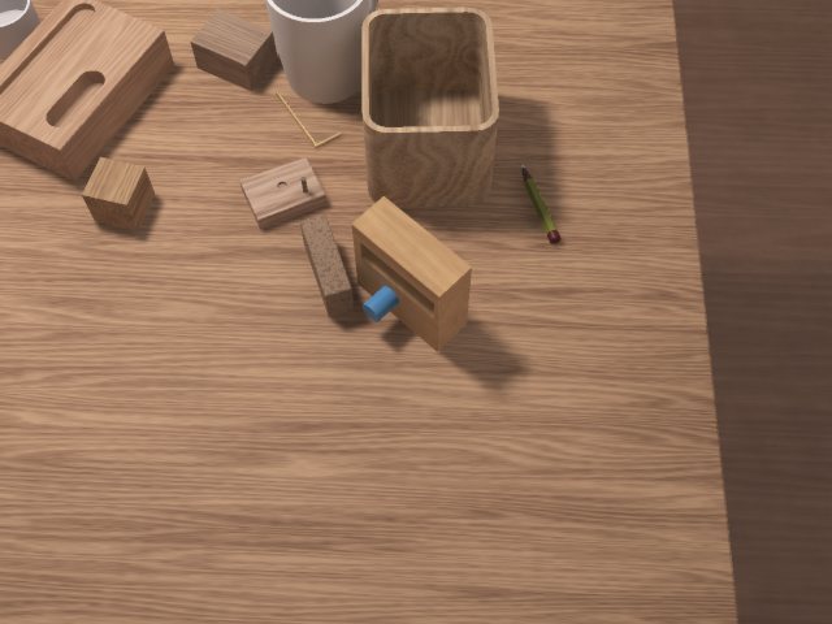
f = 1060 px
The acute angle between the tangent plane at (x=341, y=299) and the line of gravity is 0°.
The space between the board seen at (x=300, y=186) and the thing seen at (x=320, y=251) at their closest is 30 millimetres.
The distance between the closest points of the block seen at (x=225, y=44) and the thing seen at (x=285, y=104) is 22 millimetres.
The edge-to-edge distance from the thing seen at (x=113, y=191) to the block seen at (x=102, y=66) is 31 millimetres.
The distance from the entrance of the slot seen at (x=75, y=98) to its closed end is 17 millimetres.
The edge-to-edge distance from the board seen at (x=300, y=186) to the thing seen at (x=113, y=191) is 78 millimetres.
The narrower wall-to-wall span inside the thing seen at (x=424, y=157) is 100 millimetres.
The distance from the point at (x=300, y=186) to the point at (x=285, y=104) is 104 millimetres.
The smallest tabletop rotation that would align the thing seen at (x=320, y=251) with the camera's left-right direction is 71°.
